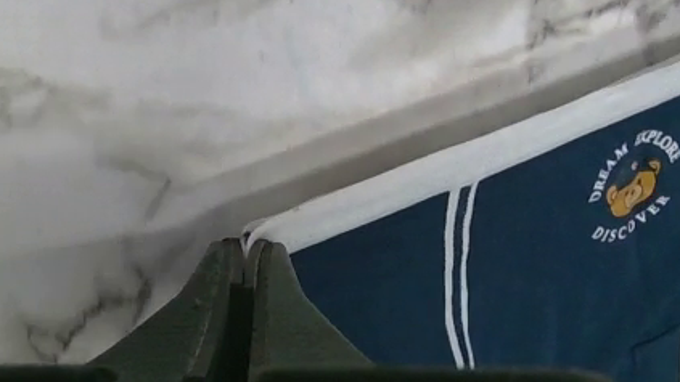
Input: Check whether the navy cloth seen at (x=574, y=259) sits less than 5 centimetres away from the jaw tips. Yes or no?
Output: No.
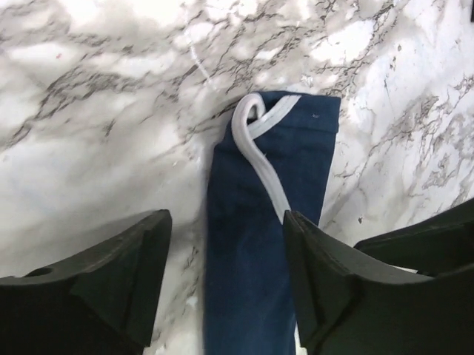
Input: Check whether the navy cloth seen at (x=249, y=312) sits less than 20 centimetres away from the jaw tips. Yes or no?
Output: Yes.
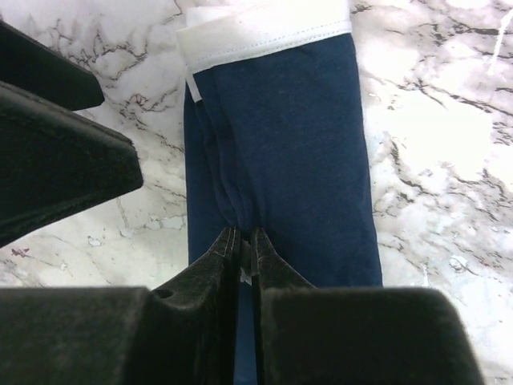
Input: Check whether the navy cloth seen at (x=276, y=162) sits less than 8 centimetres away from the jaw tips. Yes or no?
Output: Yes.
